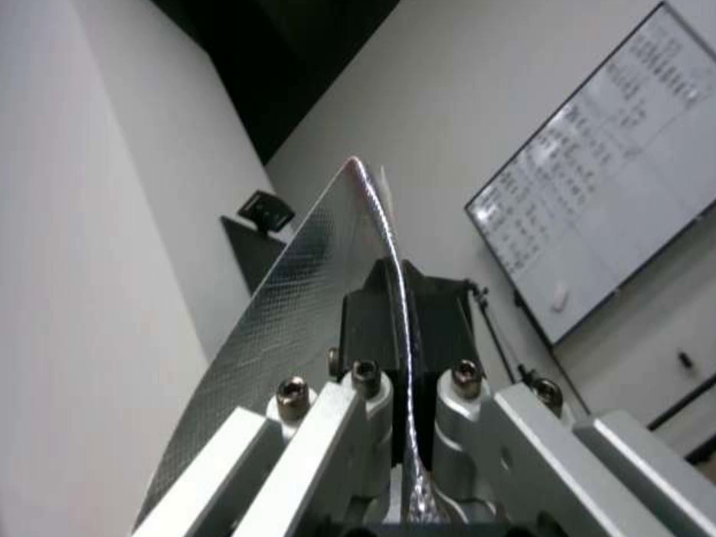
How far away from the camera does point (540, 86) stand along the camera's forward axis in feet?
8.309

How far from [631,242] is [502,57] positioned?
1.265m

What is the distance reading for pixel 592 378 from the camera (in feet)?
8.149

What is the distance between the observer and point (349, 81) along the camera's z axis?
3.086 metres

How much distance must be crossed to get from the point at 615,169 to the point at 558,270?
1.834 ft

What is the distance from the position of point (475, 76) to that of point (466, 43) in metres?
0.217

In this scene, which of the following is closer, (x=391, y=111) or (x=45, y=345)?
(x=45, y=345)

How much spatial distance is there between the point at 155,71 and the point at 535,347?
2.443 metres

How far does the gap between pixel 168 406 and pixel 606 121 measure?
2573 millimetres

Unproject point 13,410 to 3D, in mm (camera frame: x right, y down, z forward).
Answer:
(-1116, 344, 1215)

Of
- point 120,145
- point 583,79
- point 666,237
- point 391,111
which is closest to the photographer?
point 120,145

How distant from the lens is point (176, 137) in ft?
4.759

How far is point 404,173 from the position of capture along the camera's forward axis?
9.371 ft

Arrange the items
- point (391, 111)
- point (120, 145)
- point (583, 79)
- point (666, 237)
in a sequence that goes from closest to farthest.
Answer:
point (120, 145)
point (666, 237)
point (583, 79)
point (391, 111)

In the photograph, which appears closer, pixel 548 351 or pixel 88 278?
pixel 88 278

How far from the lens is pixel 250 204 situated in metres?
1.335

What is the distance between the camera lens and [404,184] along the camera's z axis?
9.349 feet

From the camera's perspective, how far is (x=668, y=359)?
2333 mm

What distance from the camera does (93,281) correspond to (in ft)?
3.726

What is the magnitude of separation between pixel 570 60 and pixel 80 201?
9.152 ft

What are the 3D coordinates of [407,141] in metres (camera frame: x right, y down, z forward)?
(0.379, -0.731, 2.866)

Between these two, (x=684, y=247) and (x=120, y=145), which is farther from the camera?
(x=684, y=247)

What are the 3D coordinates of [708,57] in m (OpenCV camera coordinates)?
(2.016, -0.913, 2.098)
